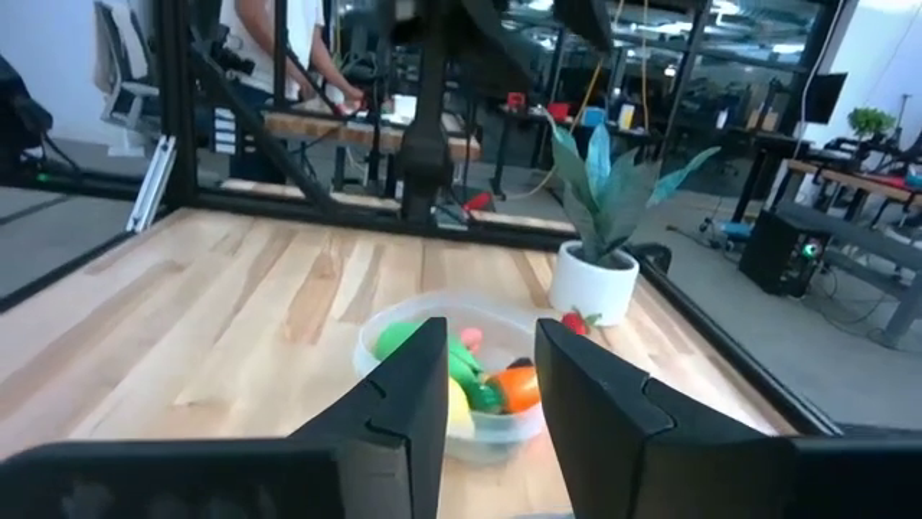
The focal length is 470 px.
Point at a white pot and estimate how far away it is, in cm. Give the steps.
Pixel: (591, 289)
Edge pixels: (554, 275), (631, 293)
Size in the image = √((631 - 554)² + (293 - 275)²) = 79 px
Real size ≈ 9.3 cm
Depth = focal length × real size / size in the image = 470 × 9.3 / 79 = 55.3 cm
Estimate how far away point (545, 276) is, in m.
0.676
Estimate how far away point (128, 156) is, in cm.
340.7
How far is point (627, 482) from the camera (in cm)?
6.7
